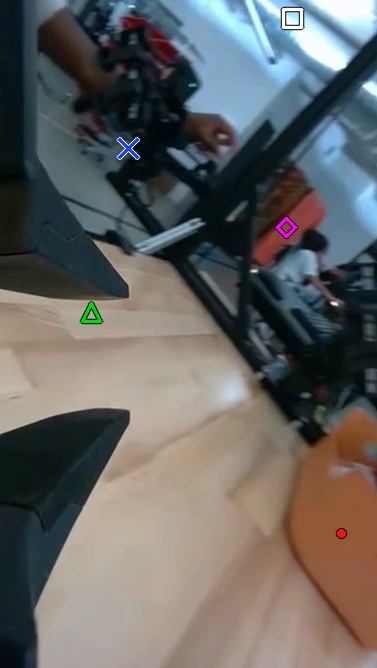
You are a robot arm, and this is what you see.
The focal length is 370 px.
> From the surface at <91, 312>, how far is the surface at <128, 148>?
I get 56.0 centimeters.
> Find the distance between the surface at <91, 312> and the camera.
I'd estimate 43.0 centimeters.
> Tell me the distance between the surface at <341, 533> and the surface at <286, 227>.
I'd say 426.3 centimeters.
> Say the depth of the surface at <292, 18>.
346.8 centimeters or so.
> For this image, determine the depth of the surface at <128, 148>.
The camera is 82.5 centimeters from the surface at <128, 148>.
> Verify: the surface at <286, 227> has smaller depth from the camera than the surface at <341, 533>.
no
